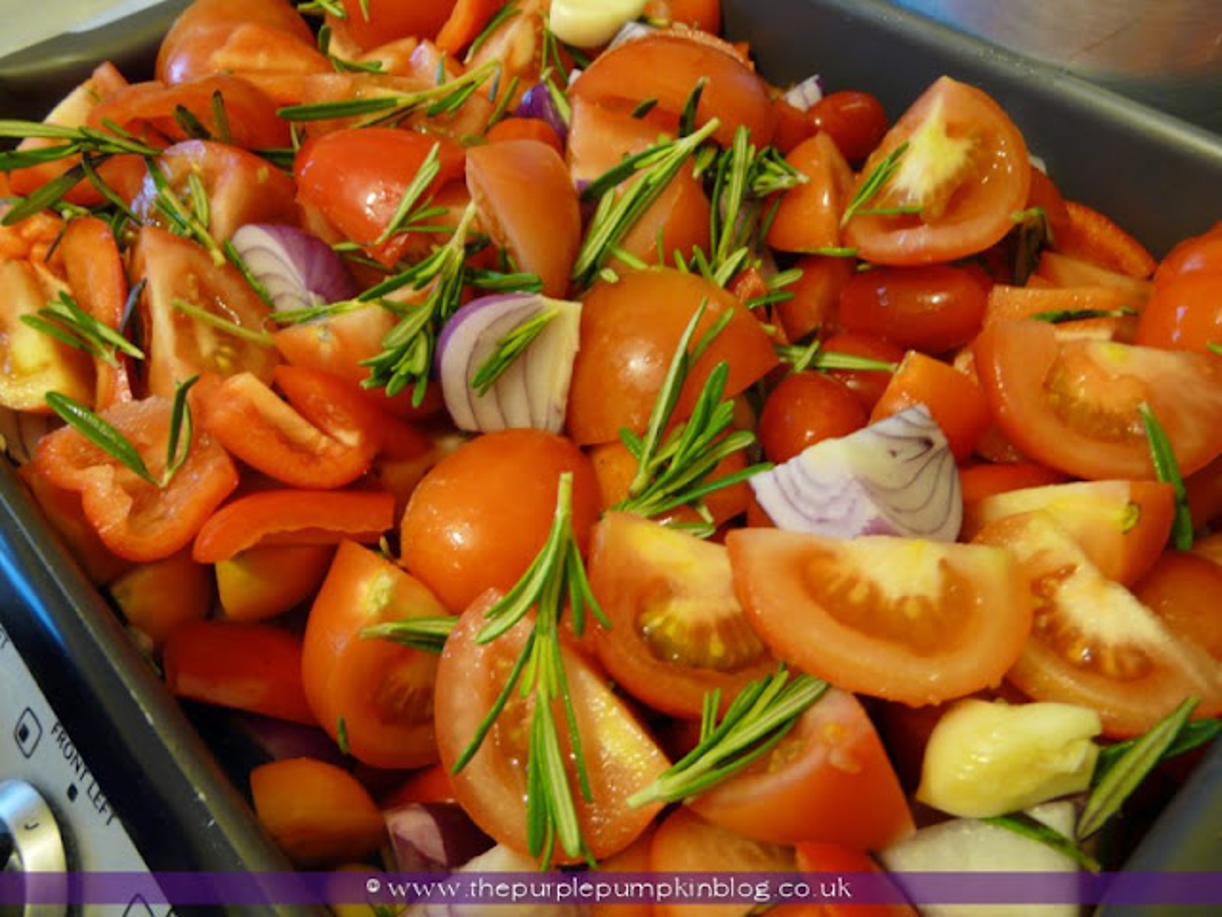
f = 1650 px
Prompt: width of the tomato half seen at (x=883, y=610) (centimetres)? Reply in plain English.
Response: The true width of the tomato half seen at (x=883, y=610) is 3.0 cm.

Prompt: Estimate how far from the lens the red pepper strip seen at (x=294, y=520) is. [centimetres] Reply in plain English.
Response: The red pepper strip seen at (x=294, y=520) has a depth from the camera of 34.8 cm.

Prompt: the green herb leaf seen at (x=737, y=736), width
[centimetres] Reply in plain English.
Response: The real-world width of the green herb leaf seen at (x=737, y=736) is close to 1.2 cm.

Prompt: Which would be longer on a tape measure, the rosemary sprig seen at (x=545, y=679) or the red pepper strip seen at (x=294, y=520)? Reply in plain English.
Response: When sizing up the rosemary sprig seen at (x=545, y=679) and the red pepper strip seen at (x=294, y=520), the larger one is the rosemary sprig.

Prompt: Need to know how long the tomato half seen at (x=883, y=610) is before moving on. [centimetres] Reply in plain English.
Response: Measured end to end, the tomato half seen at (x=883, y=610) is approximately 5.5 cm.

